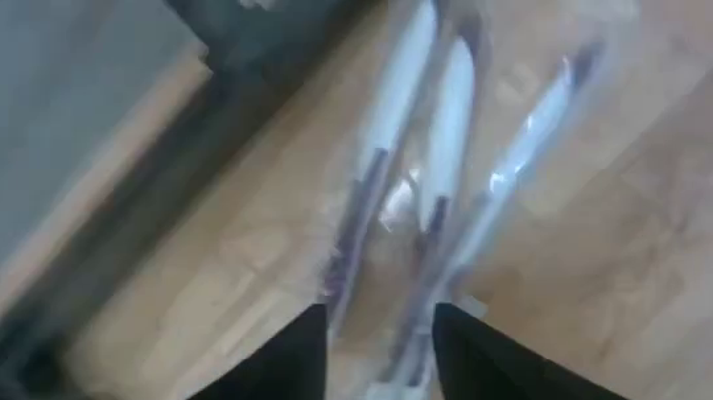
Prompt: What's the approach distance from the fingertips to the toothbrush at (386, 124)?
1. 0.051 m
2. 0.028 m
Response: 1.

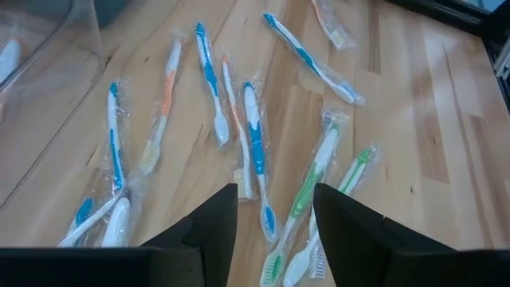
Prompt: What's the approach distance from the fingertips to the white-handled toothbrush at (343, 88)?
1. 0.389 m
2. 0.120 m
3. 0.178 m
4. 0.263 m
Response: 4.

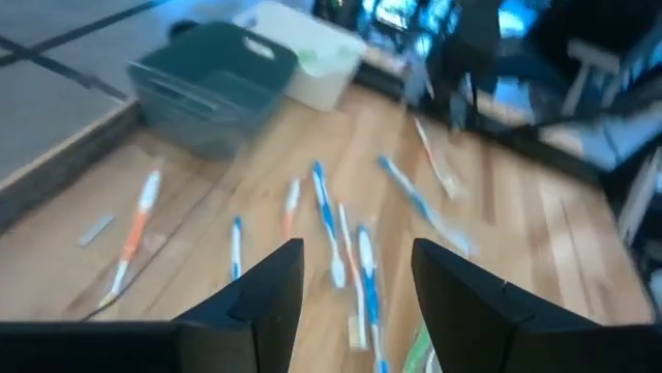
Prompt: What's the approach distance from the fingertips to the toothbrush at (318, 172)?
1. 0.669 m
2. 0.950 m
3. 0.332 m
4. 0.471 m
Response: 3.

